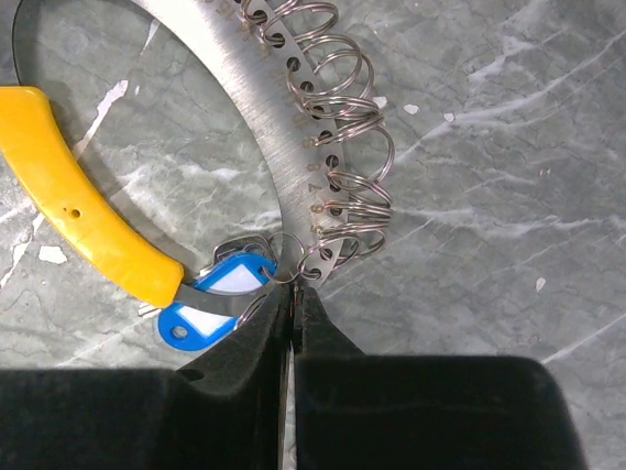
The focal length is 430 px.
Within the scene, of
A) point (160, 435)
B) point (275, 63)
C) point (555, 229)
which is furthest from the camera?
point (555, 229)

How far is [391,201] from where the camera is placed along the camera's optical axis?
15.0cm

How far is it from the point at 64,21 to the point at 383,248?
0.123m

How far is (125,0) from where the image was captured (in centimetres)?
12.8

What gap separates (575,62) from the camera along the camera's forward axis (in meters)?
0.144

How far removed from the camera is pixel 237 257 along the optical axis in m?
0.149

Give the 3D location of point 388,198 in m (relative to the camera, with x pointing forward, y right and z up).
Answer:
(0.150, 0.026, 0.012)

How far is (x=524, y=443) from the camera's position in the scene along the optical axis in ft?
0.117

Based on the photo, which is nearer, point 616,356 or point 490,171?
point 490,171

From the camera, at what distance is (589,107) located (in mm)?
148

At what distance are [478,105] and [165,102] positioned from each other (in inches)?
4.02

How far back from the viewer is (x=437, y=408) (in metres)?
0.038

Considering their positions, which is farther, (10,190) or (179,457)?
(10,190)

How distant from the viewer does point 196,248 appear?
150 mm

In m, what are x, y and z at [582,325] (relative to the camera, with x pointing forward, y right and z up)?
(0.172, 0.109, -0.036)

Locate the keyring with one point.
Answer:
[283,148]

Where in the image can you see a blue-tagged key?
(207, 323)

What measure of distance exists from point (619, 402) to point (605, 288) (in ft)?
0.186

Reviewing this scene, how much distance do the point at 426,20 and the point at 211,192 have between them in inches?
3.46
